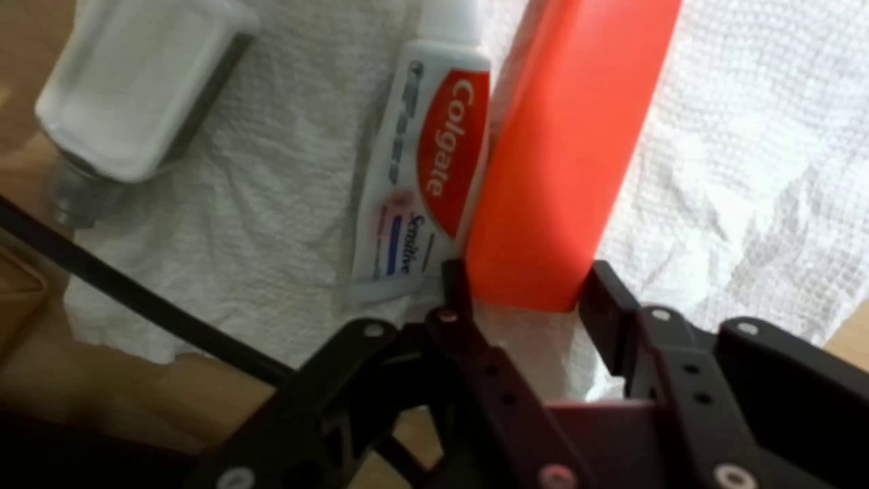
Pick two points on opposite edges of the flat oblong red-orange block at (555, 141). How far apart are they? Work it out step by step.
Physical span ≈ 3.9 cm
Edges: (504, 124), (626, 166)
Apparent span = √((626 - 504)² + (166 - 124)²) = 129 px
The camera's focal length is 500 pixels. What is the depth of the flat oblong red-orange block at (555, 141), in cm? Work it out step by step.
Distance from the camera = focal length × physical span / apparent span = 500 × 3.9 / 129 = 15.1 cm
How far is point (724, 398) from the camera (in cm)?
9.0
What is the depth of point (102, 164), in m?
0.131
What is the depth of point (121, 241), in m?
0.161
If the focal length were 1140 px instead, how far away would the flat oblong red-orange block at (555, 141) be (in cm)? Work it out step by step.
Distance from the camera = focal length × physical span / apparent span = 1140 × 3.9 / 129 = 34.5 cm
